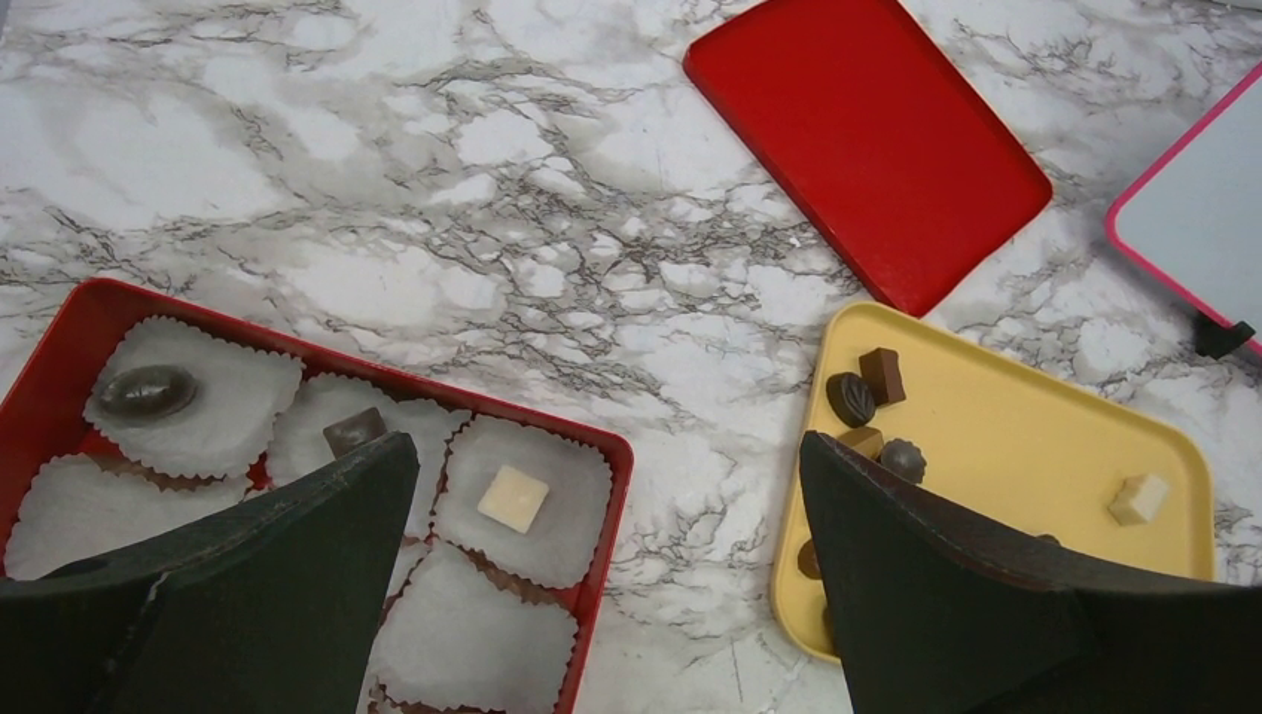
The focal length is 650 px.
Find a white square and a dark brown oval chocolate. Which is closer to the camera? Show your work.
White square: at (514, 497), depth ≈ 32.2 cm
Dark brown oval chocolate: at (847, 393), depth ≈ 39.1 cm
Compare the depths: 32.2 < 39.1
Answer: white square
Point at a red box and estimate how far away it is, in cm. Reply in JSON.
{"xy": [45, 432], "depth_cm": 27.1}
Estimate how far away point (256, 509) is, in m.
0.096
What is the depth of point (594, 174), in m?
0.411
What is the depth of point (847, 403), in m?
0.390
